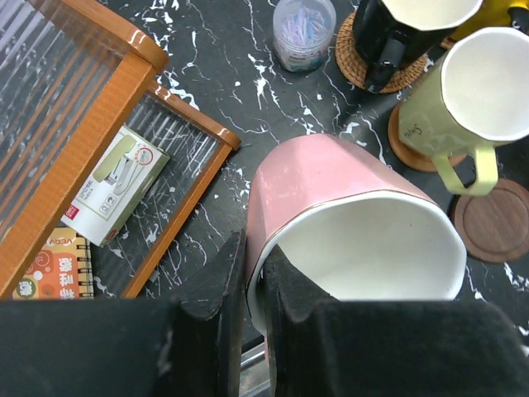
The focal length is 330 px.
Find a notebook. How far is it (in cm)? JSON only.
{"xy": [59, 272], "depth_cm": 33.4}
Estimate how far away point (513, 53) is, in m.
0.232
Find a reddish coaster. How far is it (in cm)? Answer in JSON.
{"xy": [491, 222], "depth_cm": 33.2}
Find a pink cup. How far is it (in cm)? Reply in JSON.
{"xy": [366, 235], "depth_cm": 16.4}
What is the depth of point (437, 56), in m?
0.349
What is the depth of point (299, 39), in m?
0.307
